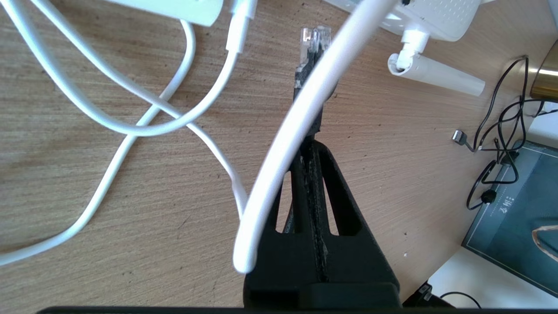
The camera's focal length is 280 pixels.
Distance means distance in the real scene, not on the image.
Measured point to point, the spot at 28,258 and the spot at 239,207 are 3.5 inches apart.
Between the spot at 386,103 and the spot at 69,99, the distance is 8.2 inches.
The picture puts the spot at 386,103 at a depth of 9.0 inches.
